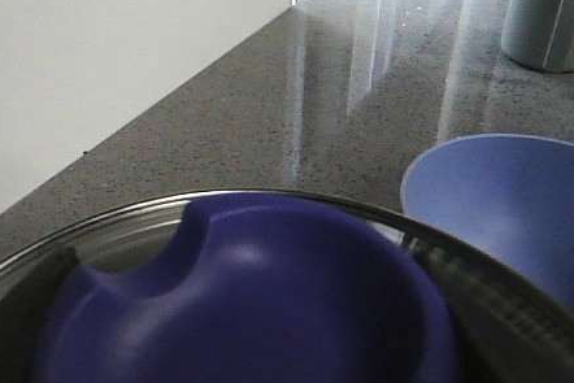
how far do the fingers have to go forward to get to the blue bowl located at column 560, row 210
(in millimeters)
253mm ahead.
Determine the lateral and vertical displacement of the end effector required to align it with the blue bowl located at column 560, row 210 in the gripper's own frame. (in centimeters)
Move the gripper 20.1cm right and 12.4cm down.
